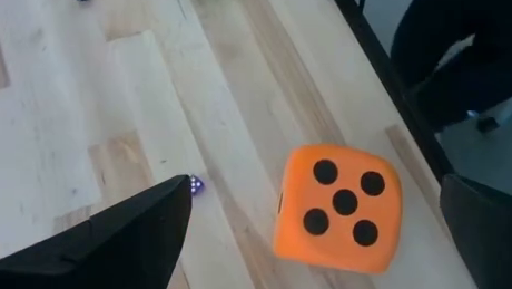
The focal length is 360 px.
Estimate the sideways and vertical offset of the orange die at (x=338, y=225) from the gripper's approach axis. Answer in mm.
23 mm to the right, then 83 mm down
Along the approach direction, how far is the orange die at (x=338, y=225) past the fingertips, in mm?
97 mm
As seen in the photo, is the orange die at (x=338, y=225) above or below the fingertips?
below
